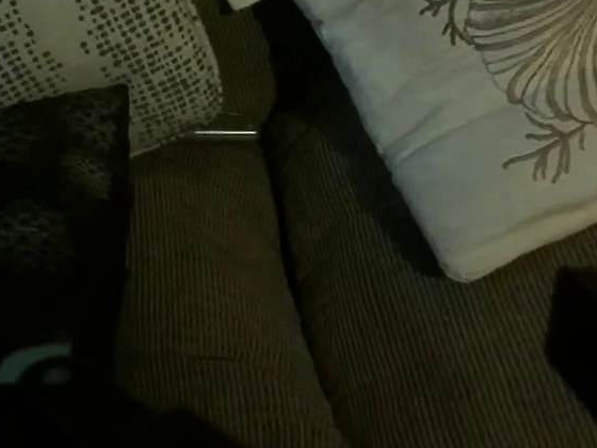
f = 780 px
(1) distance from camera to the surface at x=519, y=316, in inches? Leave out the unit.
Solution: 24.7
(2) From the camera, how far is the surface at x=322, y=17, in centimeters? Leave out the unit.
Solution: 68.0
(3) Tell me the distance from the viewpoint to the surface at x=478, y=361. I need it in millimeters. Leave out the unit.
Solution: 619
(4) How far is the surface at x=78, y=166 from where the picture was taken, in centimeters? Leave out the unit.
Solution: 57.5
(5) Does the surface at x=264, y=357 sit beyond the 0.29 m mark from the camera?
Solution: yes
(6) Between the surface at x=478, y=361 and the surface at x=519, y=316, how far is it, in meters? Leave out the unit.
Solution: 0.047
